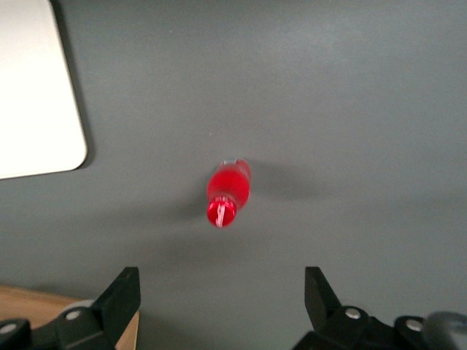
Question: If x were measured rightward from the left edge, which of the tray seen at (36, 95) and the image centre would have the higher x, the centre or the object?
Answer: The centre.

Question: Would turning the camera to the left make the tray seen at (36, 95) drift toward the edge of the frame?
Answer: No.

